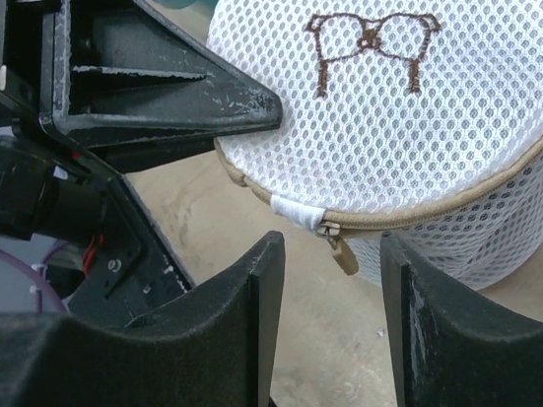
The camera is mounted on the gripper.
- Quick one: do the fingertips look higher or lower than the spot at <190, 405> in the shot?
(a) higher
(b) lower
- (a) higher
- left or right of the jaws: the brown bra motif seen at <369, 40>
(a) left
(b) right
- (b) right
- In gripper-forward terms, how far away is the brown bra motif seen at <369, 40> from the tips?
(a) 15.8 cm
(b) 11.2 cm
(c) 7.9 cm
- (c) 7.9 cm
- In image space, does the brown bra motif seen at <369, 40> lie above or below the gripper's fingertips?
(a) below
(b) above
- (b) above
